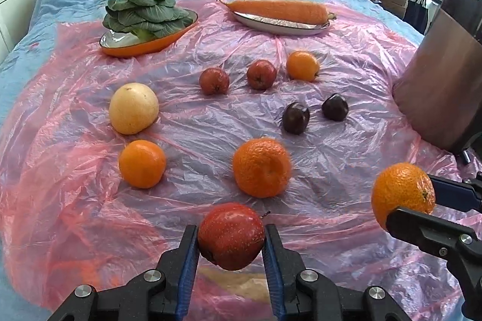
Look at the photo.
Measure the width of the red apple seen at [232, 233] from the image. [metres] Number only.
0.030

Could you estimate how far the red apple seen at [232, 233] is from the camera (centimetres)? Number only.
10.1

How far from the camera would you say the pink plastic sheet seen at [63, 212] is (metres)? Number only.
0.145

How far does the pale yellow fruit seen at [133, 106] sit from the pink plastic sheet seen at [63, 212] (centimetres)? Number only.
11.2

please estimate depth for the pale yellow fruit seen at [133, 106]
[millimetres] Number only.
197

